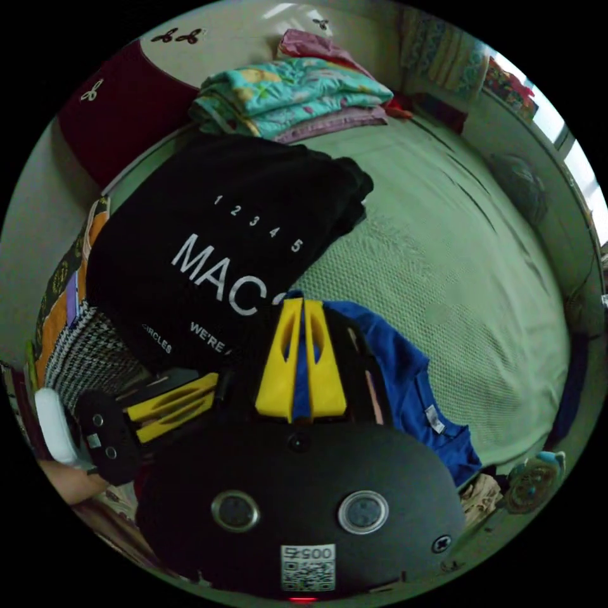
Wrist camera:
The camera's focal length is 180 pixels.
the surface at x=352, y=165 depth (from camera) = 171 mm
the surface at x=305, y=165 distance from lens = 180 mm
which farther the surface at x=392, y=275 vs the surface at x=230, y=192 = the surface at x=392, y=275
